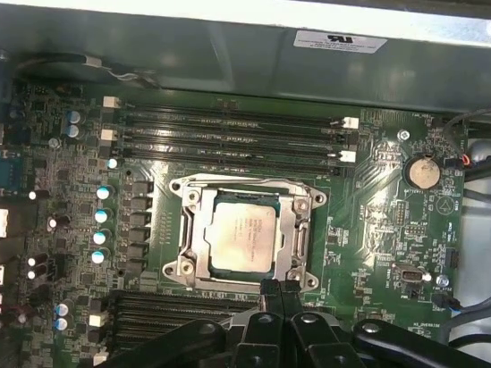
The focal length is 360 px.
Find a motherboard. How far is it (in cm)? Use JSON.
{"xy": [175, 197], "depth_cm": 23.3}
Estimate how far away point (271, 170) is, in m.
0.232
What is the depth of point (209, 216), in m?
0.226
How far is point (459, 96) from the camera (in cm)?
18.7
